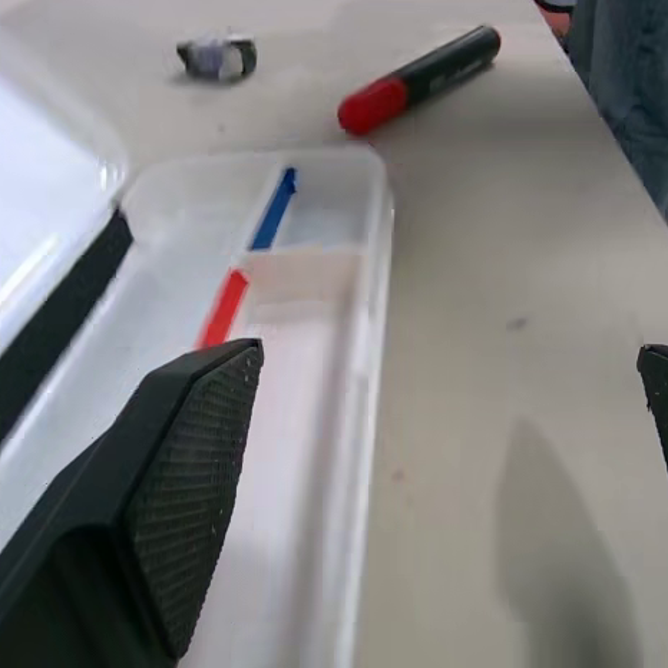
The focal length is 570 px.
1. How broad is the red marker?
About 1.7 cm.
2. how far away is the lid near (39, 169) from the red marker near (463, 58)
About 19.8 cm.
